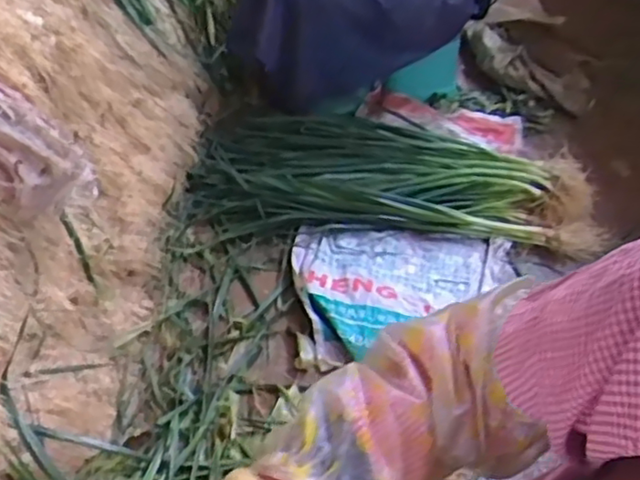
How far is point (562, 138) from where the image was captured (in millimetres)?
1698

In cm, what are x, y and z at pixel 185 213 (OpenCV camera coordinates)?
(-27.6, -5.5, 131.7)

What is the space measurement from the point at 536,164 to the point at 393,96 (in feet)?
1.419

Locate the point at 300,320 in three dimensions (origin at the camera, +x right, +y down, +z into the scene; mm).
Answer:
(-34, 145, 1151)

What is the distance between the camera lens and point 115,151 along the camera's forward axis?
3.673 feet

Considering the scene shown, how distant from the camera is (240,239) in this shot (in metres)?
1.298

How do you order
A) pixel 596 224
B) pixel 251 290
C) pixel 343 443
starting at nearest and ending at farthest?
pixel 343 443
pixel 251 290
pixel 596 224

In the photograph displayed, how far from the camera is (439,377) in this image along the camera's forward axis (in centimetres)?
44.2

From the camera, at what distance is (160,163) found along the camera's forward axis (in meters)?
1.210

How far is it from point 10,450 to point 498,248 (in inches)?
37.10

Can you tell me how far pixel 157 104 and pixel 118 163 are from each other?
0.742ft

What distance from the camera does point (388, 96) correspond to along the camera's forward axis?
1.615 meters

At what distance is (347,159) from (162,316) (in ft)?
1.755

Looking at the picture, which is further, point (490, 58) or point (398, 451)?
point (490, 58)

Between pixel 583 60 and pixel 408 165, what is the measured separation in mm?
1033

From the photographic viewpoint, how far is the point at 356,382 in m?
0.456

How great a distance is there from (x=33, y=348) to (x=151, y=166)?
16.75 inches

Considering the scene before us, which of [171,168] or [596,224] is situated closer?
[171,168]

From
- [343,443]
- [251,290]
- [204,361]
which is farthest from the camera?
[251,290]

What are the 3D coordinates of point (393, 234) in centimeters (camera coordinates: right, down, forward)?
(15.3, -1.0, 132.9)

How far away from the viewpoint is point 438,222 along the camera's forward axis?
1.345 m

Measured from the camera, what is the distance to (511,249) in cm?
132.2

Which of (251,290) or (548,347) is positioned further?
(251,290)
